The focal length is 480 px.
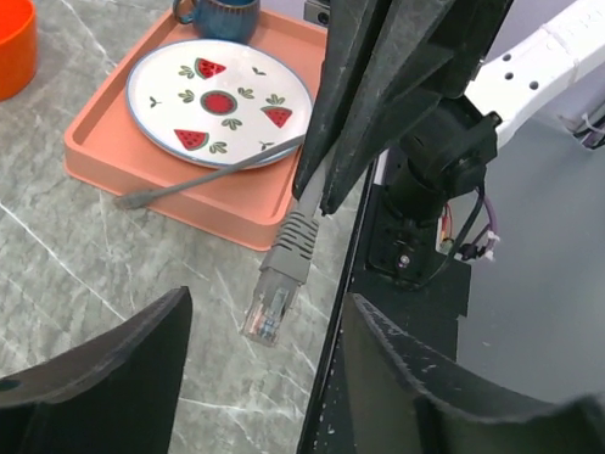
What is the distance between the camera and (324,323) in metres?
0.44

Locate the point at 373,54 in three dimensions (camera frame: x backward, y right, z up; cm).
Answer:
(-15.5, 2.2, 5.5)

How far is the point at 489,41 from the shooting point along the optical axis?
0.18 metres

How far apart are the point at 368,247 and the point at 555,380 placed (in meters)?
0.22

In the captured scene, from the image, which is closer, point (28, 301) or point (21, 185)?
point (28, 301)

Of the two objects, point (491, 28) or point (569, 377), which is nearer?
point (491, 28)

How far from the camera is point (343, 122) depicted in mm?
164

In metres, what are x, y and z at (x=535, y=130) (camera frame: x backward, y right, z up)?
(-0.696, 0.332, 0.137)

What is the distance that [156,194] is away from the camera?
1.468 ft

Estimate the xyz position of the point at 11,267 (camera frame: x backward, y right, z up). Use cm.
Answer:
(-40.0, -25.3, -3.5)

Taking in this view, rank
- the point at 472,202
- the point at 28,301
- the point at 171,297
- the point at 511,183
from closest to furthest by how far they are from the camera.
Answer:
1. the point at 171,297
2. the point at 28,301
3. the point at 472,202
4. the point at 511,183

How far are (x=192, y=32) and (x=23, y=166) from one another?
268 mm

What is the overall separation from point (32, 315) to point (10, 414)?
0.38 metres

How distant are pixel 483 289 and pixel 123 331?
1.537 feet

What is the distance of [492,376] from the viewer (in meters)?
0.45

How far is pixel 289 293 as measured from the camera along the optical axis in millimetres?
142

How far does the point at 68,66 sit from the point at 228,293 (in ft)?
1.13

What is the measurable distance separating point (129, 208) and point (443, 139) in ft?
0.99

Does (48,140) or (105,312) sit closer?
(105,312)

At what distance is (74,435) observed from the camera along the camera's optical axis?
68 mm

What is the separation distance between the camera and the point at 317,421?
0.39 meters

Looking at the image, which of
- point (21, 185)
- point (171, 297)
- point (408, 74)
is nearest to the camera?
point (171, 297)

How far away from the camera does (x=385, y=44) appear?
152mm
